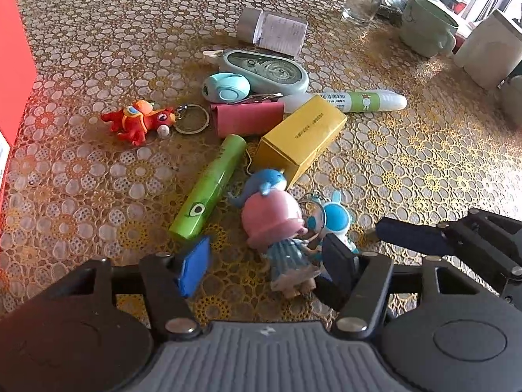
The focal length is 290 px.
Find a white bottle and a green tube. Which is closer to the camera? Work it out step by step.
White bottle: at (372, 100), depth ≈ 25.4 cm
Green tube: at (188, 224), depth ≈ 15.7 cm
Depths: 15.7 < 25.4
Closer to the camera: green tube
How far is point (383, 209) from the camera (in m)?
0.21
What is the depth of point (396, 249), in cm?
19.3
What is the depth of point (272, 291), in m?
0.16
